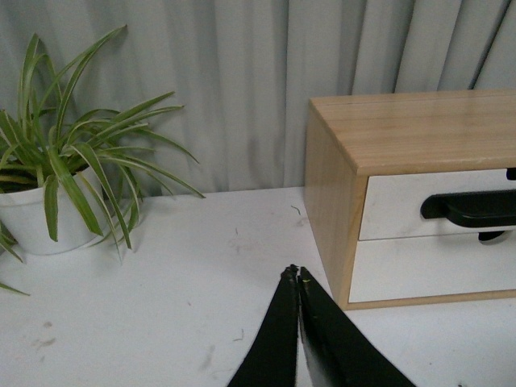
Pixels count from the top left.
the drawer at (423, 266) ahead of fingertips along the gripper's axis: 0.207m
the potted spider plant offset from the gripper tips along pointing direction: 0.329m
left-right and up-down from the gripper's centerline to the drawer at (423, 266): right: 0.186m and down: 0.188m
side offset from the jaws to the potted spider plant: left: 0.281m
